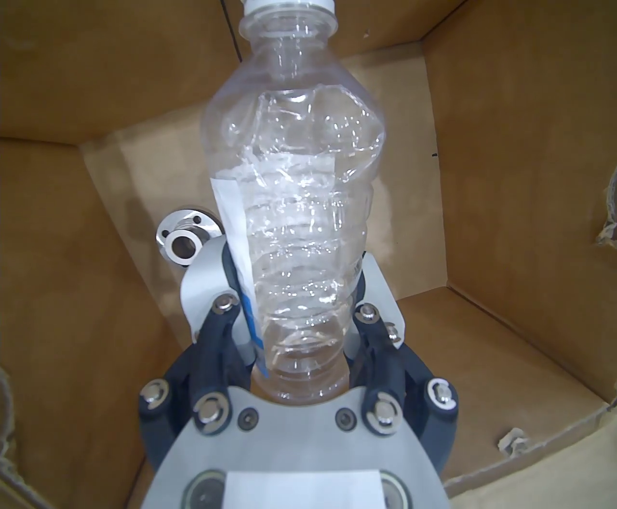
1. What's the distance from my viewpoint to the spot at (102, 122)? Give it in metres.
Around 0.157 metres.
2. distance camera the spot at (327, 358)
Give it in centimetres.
Around 10.1 centimetres.
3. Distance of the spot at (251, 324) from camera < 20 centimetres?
Yes.
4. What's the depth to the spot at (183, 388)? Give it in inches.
Around 2.7 inches.
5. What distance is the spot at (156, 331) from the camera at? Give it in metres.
Around 0.217 metres.
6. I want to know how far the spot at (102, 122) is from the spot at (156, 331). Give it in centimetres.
Around 18.0 centimetres.
